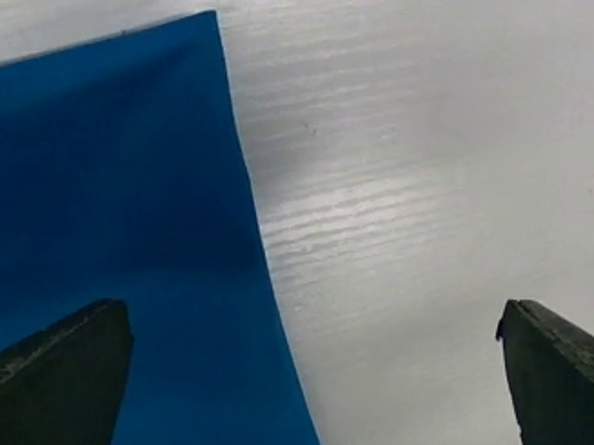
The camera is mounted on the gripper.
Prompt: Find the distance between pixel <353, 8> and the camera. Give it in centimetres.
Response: 18.7 centimeters.

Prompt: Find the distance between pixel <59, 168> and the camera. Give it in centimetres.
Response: 17.5 centimeters.

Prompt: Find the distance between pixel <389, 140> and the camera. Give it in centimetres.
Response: 20.1 centimeters.

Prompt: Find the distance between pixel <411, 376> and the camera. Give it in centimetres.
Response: 22.8 centimeters.

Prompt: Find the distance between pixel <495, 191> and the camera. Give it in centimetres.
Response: 21.6 centimeters.

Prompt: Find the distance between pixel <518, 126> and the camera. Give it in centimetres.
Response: 21.2 centimeters.

